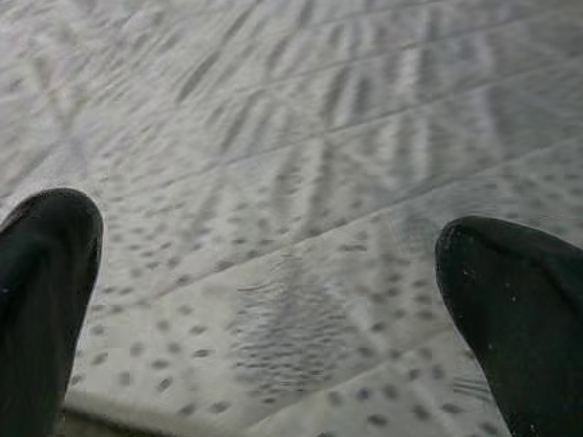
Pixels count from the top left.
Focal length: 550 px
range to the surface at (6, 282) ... 6.5 cm
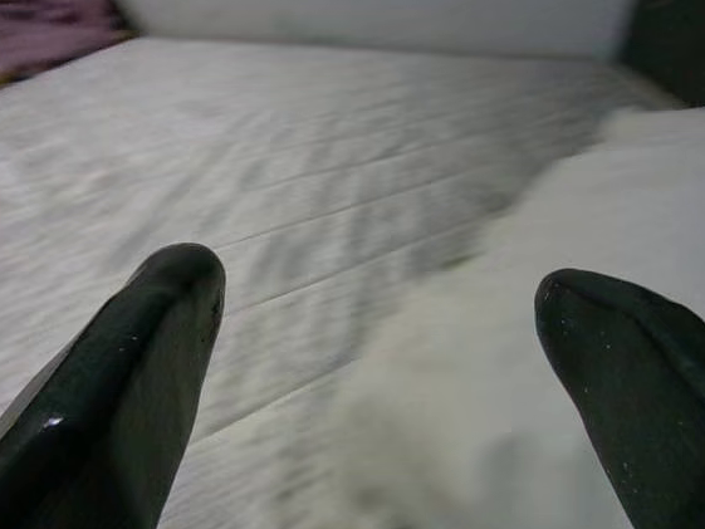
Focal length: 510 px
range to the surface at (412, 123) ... 84.4 cm
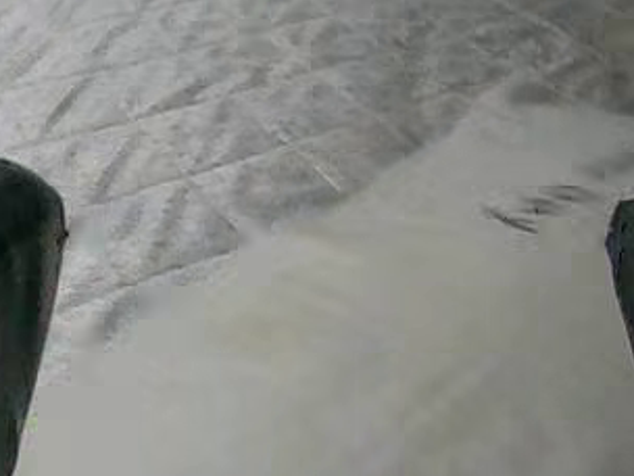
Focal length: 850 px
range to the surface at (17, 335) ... 8.5 cm
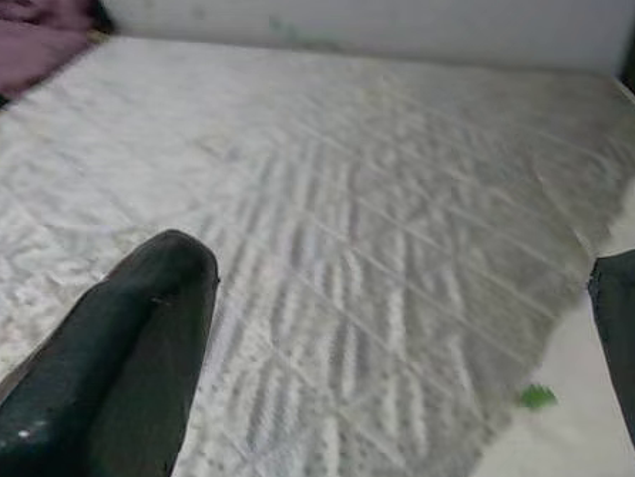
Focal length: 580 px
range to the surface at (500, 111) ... 116.9 cm
